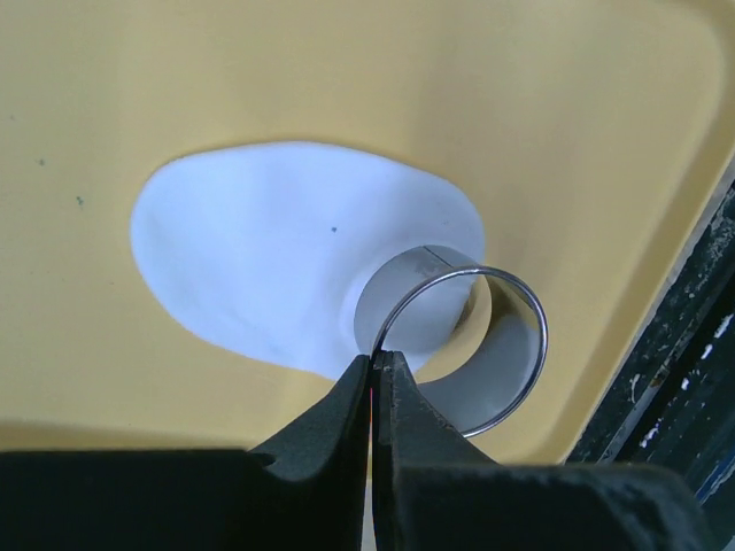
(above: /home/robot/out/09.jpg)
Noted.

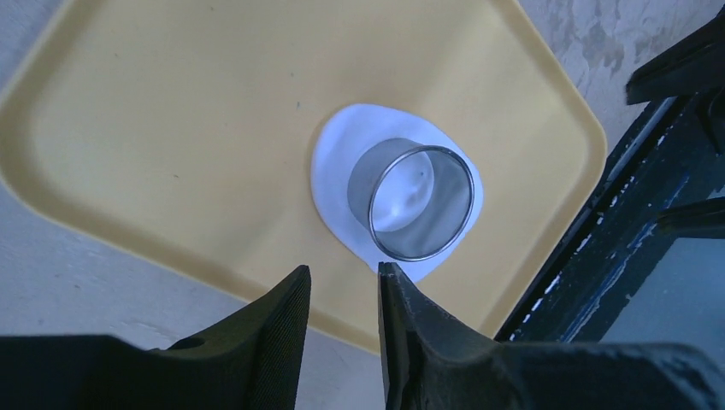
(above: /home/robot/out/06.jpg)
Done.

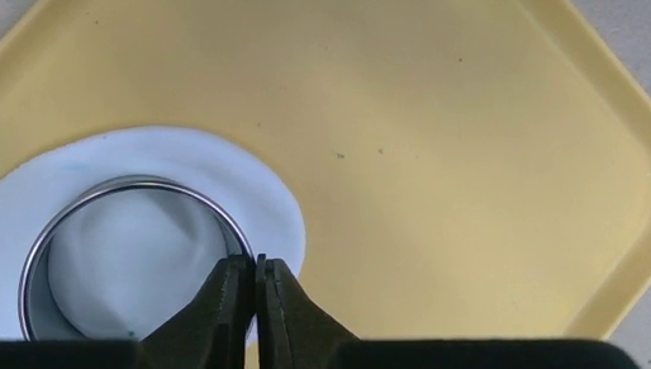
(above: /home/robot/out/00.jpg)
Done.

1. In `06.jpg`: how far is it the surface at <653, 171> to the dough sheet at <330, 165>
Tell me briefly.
Somewhere around 12 inches.
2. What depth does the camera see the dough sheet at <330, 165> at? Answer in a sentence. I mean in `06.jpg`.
The depth is 8 inches.
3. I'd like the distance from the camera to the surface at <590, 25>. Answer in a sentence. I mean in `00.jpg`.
The depth is 8 inches.
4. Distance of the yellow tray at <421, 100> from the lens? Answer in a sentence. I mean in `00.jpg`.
The yellow tray at <421, 100> sits about 8 inches away.
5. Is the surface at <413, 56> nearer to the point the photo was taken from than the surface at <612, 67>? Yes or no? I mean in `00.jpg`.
Yes.
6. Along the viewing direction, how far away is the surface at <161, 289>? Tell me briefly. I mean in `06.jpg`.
Somewhere near 7 inches.
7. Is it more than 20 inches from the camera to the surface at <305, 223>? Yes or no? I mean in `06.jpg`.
No.
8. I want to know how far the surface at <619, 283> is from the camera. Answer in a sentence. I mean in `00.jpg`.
It's roughly 9 inches from the lens.
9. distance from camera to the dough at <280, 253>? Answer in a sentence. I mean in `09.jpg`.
I'd say 7 inches.
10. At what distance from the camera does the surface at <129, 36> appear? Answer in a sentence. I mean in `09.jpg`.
The camera is 6 inches from the surface at <129, 36>.
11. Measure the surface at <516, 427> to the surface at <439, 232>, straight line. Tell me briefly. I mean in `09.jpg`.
About 4 inches apart.
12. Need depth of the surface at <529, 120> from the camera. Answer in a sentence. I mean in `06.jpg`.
Its depth is about 10 inches.
